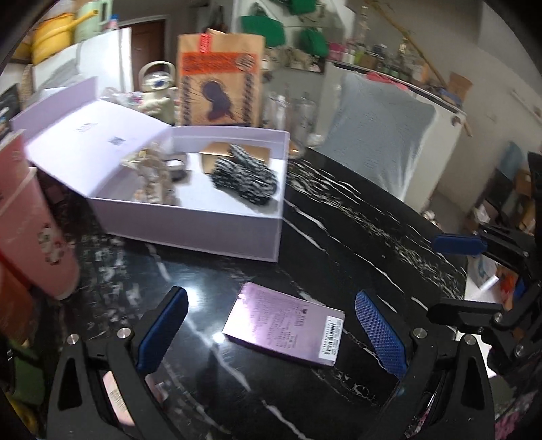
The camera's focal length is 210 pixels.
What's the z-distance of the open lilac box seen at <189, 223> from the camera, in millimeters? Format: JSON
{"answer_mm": 183}
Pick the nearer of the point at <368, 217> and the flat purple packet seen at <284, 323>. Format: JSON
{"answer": "flat purple packet seen at <284, 323>"}
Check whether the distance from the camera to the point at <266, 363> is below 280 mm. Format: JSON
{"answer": true}
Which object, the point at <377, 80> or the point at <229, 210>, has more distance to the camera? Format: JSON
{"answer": "point at <377, 80>"}
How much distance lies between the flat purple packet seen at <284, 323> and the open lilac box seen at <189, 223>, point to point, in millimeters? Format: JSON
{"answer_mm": 122}
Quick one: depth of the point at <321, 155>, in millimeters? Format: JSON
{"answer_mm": 403}
